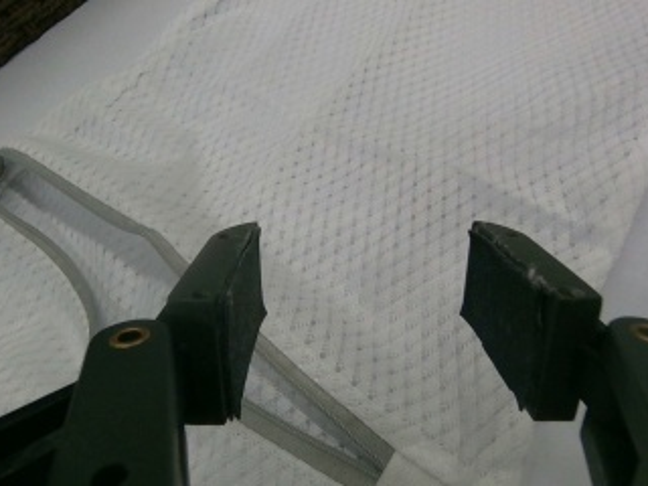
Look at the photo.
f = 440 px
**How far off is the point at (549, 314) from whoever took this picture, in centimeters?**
Maybe 7.1 centimeters.

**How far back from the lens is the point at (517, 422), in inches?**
Estimated at 5.2 inches.

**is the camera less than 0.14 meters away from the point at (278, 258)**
no

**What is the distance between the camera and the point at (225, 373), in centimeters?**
The camera is 7.5 centimeters from the point at (225, 373).

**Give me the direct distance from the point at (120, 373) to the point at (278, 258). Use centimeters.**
Approximately 12.1 centimeters.

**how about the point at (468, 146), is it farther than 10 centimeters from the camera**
yes

